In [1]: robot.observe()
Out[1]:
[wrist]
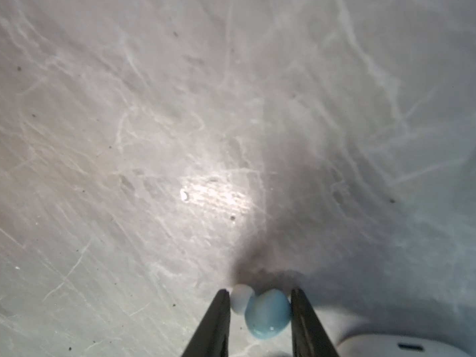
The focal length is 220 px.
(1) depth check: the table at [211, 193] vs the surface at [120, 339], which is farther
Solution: surface at [120, 339]
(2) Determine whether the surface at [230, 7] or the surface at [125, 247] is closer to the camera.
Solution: surface at [230, 7]
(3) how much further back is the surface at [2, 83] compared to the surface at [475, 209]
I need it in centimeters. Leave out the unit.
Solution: 3.6
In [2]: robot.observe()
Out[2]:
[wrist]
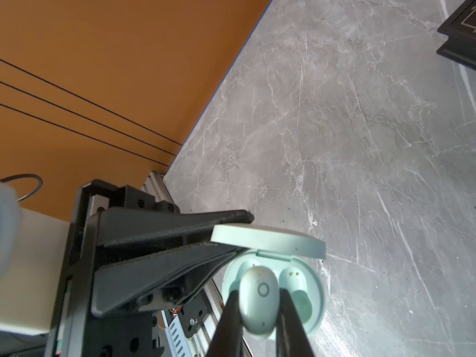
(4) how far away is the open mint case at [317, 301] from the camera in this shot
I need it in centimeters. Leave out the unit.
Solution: 11.2
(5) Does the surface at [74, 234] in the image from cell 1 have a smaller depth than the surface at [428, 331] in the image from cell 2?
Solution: yep
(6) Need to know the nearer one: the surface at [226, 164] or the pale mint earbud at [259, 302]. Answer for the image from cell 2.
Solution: pale mint earbud at [259, 302]
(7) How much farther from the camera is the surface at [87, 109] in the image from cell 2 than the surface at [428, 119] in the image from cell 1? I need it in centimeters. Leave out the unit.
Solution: 46.5
